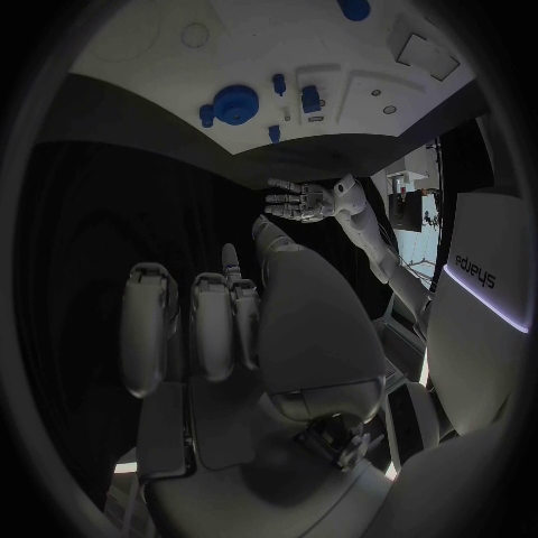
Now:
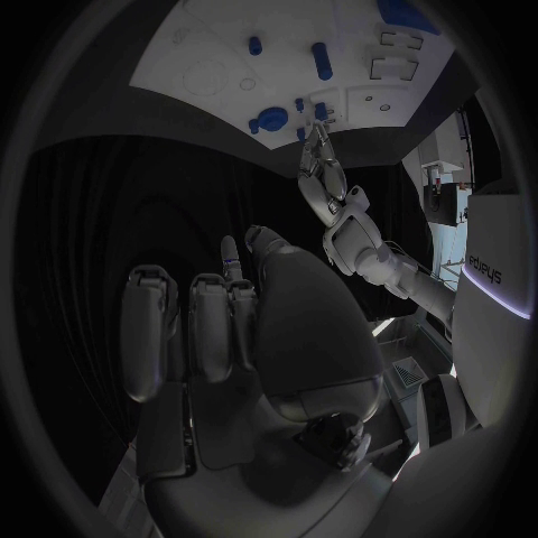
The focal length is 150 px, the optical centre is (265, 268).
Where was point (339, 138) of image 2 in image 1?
[318, 144]
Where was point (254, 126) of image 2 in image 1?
[208, 115]
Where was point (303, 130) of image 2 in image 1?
[277, 128]
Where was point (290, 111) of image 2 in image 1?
[264, 96]
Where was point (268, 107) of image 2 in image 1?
[230, 83]
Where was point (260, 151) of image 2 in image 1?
[219, 157]
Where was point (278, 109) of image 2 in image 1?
[245, 88]
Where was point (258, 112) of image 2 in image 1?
[214, 93]
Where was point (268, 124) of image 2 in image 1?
[228, 113]
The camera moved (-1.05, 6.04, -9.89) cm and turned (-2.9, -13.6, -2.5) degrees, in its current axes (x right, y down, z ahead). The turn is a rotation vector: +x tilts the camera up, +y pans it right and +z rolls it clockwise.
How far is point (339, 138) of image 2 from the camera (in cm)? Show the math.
Match in image 1: (318, 144)
Lens distortion: too large to triangulate
Depth: about 34.9 cm
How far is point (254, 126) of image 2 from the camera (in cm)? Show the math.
Match in image 1: (208, 115)
Lens distortion: too large to triangulate
Depth: about 25.4 cm
